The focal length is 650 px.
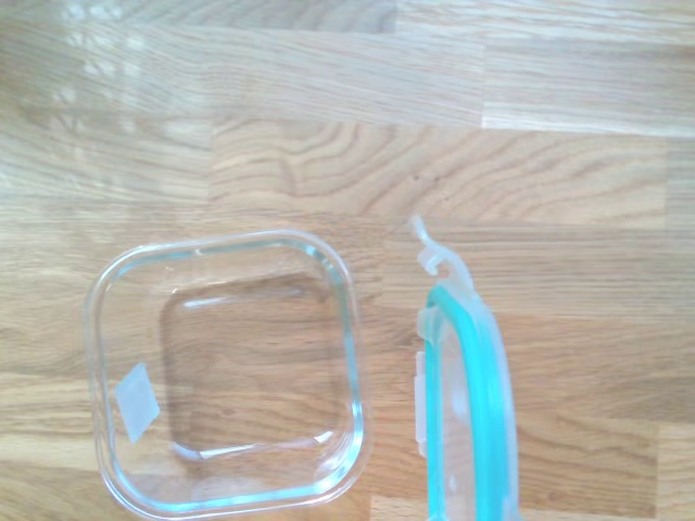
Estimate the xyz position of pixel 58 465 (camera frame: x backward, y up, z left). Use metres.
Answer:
(-0.361, -0.110, 0.164)

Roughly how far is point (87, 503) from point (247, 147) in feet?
0.704

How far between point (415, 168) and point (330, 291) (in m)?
0.083

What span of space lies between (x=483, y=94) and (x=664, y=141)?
3.95 inches

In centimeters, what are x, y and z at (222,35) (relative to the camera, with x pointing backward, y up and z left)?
(-37.4, 13.1, 7.7)

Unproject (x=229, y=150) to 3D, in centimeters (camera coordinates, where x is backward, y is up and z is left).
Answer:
(-36.9, 6.5, 7.2)

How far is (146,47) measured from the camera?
375 mm

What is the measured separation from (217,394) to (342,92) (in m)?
0.182

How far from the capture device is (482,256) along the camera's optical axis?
357 millimetres

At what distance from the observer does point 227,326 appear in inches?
14.20

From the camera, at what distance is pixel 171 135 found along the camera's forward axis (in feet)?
1.216

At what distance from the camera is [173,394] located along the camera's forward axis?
0.359 meters

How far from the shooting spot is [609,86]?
1.182 feet

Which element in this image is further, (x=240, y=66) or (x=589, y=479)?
(x=240, y=66)

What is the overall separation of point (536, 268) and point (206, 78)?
21.3cm

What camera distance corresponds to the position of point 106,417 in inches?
12.76

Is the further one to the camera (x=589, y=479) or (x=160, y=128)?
(x=160, y=128)

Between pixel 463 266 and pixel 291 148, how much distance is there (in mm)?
117

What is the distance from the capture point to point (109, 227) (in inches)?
14.51

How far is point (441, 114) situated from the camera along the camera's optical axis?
0.364 meters
